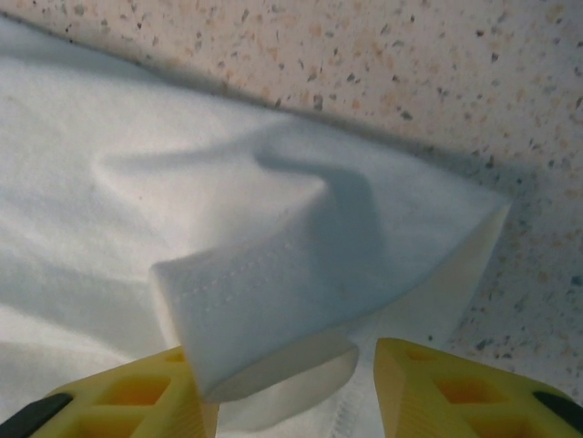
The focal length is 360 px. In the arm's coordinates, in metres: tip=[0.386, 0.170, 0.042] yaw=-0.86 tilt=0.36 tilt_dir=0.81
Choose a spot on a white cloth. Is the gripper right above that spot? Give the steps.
White cloth: at (264, 283)
Going straight down, the gripper lands at: (300, 317)
Offset right in the image ≈ -0.006 m
Offset up in the image ≈ 0.024 m
Image right, in the arm's axes = (cos(yaw), sin(yaw)) = (cos(-0.86), sin(-0.86)) = (0.652, -0.758)
Image up, in the arm's axes = (-sin(yaw), cos(yaw)) = (0.758, 0.652)
Move = offset right · image right + offset up · image up = -0.006 · (0.652, -0.758) + 0.024 · (0.758, 0.652) = (0.014, 0.020) m
Goal = tip + move = (0.386, 0.170) + (0.014, 0.020) = (0.400, 0.190) m
Length of the move = √(0.014² + 0.020²) = 0.024 m
Lined up (within 0.02 m)? 0.024 ≥ 0.02, so no
